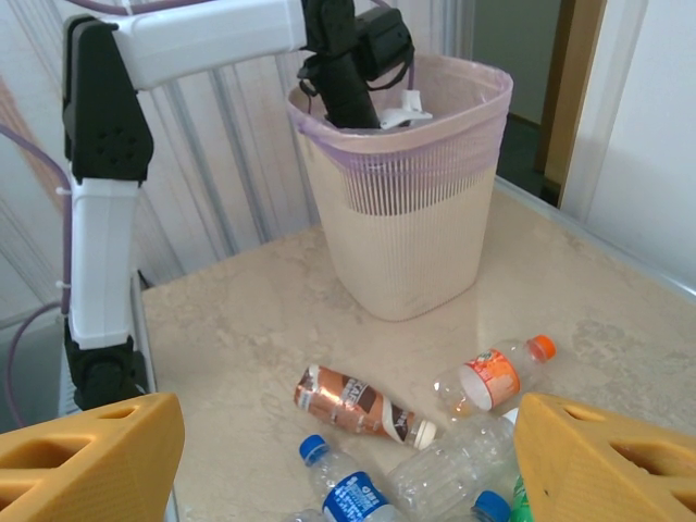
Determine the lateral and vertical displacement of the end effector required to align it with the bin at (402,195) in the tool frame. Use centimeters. The alignment correction needed for the bin at (402,195) in the gripper's own frame is 6cm right and 8cm down.
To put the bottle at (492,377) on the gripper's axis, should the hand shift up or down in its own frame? In gripper coordinates, pointing straight at the bottle at (492,377) requires the gripper to move down.
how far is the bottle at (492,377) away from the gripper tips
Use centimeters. Right now, the bottle at (492,377) is 43cm from the gripper tips.
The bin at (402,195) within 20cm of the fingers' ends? no
